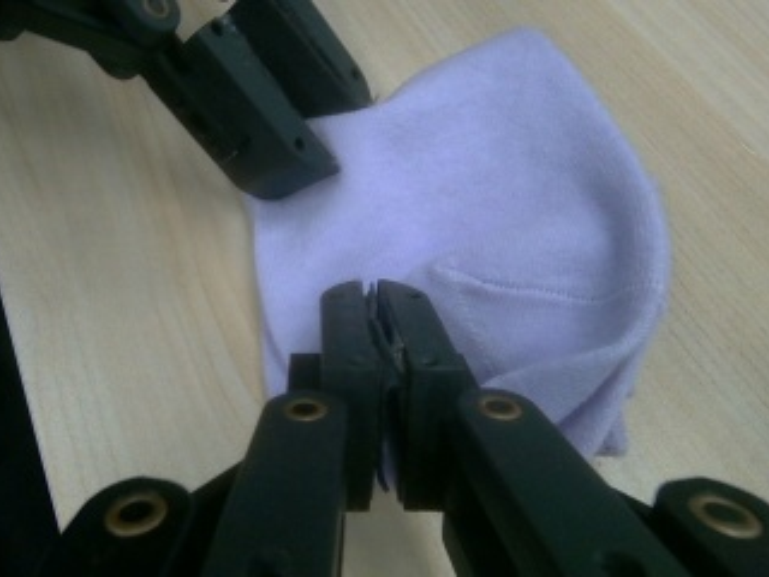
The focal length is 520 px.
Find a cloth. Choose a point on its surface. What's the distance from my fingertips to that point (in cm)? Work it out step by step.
Where the fingertips would meet: pixel (362, 328), depth ≈ 11.2 cm
Cloth: pixel (489, 205), depth ≈ 10.6 cm
Ahead = object depth - fingertip depth = 10.6 - 11.2 = -0.6 cm
Right of the fingertips ≈ 2.5 cm
Down from the fingertips ≈ -2.5 cm
Straight-line distance = √(ahead² + right² + down²) = √((-0.6)² + 2.5² + (-2.5)²) = 3.6 cm
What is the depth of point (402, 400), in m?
0.07
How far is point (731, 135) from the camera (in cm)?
13.5
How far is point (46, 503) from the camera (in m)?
0.21
